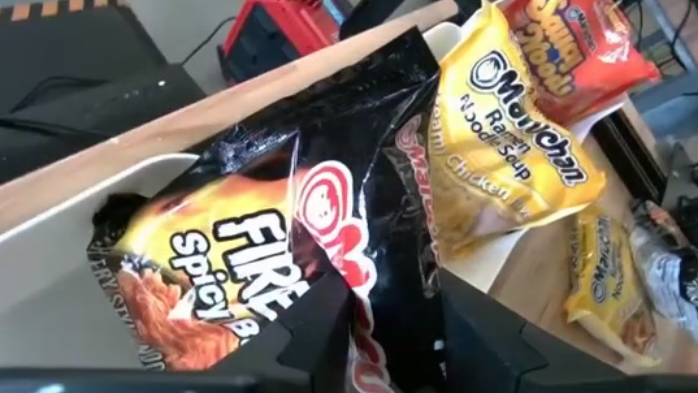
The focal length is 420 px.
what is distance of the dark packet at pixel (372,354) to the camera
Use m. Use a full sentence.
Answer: Measured from the camera, the dark packet at pixel (372,354) is 0.094 m away.
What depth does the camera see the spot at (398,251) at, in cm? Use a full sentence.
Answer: The spot at (398,251) is at a depth of 9.2 cm.
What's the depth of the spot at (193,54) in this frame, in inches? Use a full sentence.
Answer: Measured from the camera, the spot at (193,54) is 50.5 in away.
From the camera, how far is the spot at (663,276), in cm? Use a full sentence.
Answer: The spot at (663,276) lies at roughly 35.6 cm from the camera.
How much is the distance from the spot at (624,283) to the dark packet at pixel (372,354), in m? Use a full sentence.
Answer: The 3D distance between the spot at (624,283) and the dark packet at pixel (372,354) comes to 0.373 m.
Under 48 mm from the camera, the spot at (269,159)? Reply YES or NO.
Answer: NO
